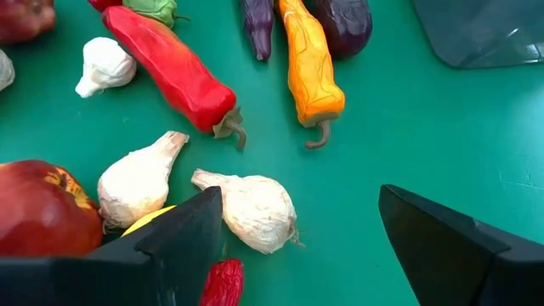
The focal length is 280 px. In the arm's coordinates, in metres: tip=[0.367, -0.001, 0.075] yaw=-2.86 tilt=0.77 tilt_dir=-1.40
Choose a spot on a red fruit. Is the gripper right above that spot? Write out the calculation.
Red fruit: pixel (42, 213)
Where the gripper would land: (281, 221)
Offset right in the image ≈ -0.106 m
Offset up in the image ≈ -0.005 m (as if seen from straight overhead; perspective puts the point's pixel above the landing spot)
Image right, in the arm's axes = (cos(yaw), sin(yaw)) = (cos(-2.86), sin(-2.86)) = (-0.961, -0.278)
Image up, in the arm's axes = (-sin(yaw), cos(yaw)) = (0.278, -0.961)
Move = offset right · image right + offset up · image up = -0.106 · (-0.961, -0.278) + (-0.005) · (0.278, -0.961) = (0.100, 0.034) m
New position = tip + move = (0.367, -0.001) + (0.100, 0.034) = (0.467, 0.033) m
Distance to move = √(0.100² + 0.034²) = 0.106 m
Lined up (within 0.02 m)? 0.106 ≥ 0.02, so no
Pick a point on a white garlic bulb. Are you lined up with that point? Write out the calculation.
White garlic bulb: pixel (251, 208)
Where the gripper would land: (281, 221)
Offset right in the image ≈ -0.017 m
Offset up in the image ≈ 0.006 m
Image right, in the arm's axes = (cos(yaw), sin(yaw)) = (cos(-2.86), sin(-2.86)) = (-0.961, -0.278)
Image up, in the arm's axes = (-sin(yaw), cos(yaw)) = (0.278, -0.961)
Move = offset right · image right + offset up · image up = -0.017 · (-0.961, -0.278) + 0.006 · (0.278, -0.961) = (0.018, -0.001) m
New position = tip + move = (0.367, -0.001) + (0.018, -0.001) = (0.385, -0.002) m
Distance to move = √(0.018² + (-0.001)²) = 0.018 m
Lined up (within 0.02 m)? 0.018 < 0.02, so yes
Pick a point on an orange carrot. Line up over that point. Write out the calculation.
Orange carrot: pixel (310, 71)
Where the gripper would land: (281, 221)
Offset right in the image ≈ 0.022 m
Offset up in the image ≈ 0.107 m
Image right, in the arm's axes = (cos(yaw), sin(yaw)) = (cos(-2.86), sin(-2.86)) = (-0.961, -0.278)
Image up, in the arm's axes = (-sin(yaw), cos(yaw)) = (0.278, -0.961)
Move = offset right · image right + offset up · image up = 0.022 · (-0.961, -0.278) + 0.107 · (0.278, -0.961) = (0.009, -0.109) m
New position = tip + move = (0.367, -0.001) + (0.009, -0.109) = (0.376, -0.110) m
Distance to move = √(0.009² + (-0.109)²) = 0.109 m
Lined up before moving (within 0.02 m)? 0.109 ≥ 0.02, so no
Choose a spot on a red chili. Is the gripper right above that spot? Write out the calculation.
Red chili: pixel (171, 68)
Where the gripper would land: (281, 221)
Offset right in the image ≈ -0.075 m
Offset up in the image ≈ 0.101 m
Image right, in the arm's axes = (cos(yaw), sin(yaw)) = (cos(-2.86), sin(-2.86)) = (-0.961, -0.278)
Image up, in the arm's axes = (-sin(yaw), cos(yaw)) = (0.278, -0.961)
Move = offset right · image right + offset up · image up = -0.075 · (-0.961, -0.278) + 0.101 · (0.278, -0.961) = (0.100, -0.076) m
New position = tip + move = (0.367, -0.001) + (0.100, -0.076) = (0.467, -0.077) m
Distance to move = √(0.100² + (-0.076)²) = 0.126 m
Lined up (within 0.02 m)? 0.126 ≥ 0.02, so no
